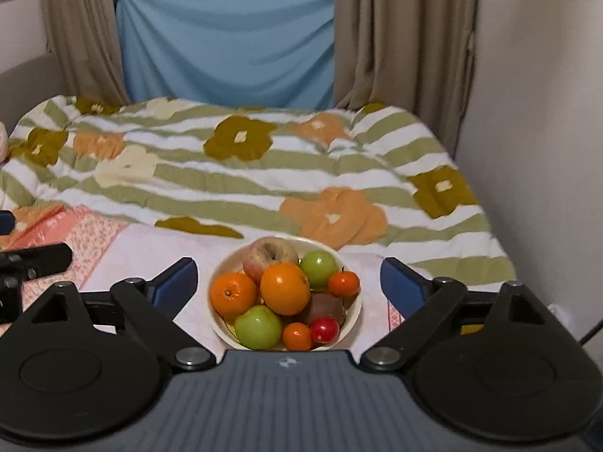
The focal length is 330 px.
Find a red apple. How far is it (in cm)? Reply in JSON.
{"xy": [271, 250], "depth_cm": 40.7}
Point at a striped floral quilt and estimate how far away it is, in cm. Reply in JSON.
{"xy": [364, 181], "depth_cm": 91.7}
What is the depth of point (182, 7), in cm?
139.8
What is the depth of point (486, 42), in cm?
105.1
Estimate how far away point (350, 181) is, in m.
0.929
